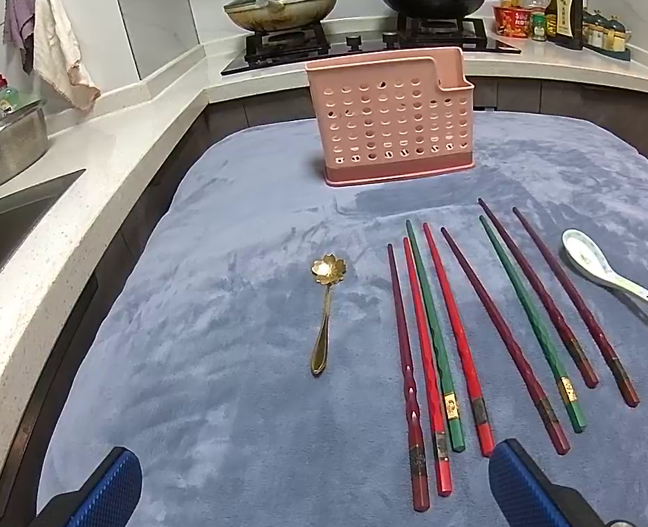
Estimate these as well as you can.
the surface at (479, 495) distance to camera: 7.9 in
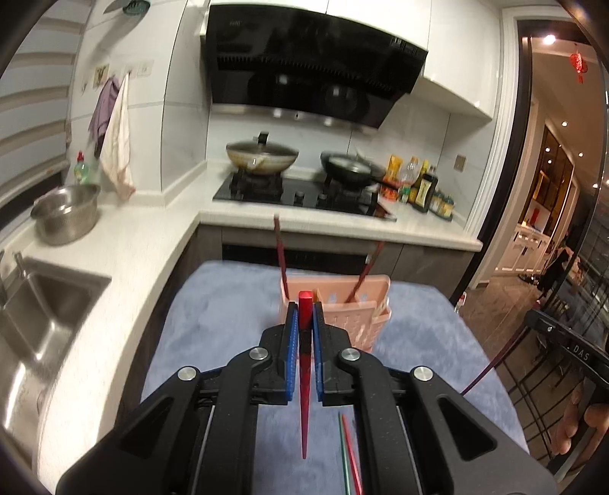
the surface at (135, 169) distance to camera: 23.7 in
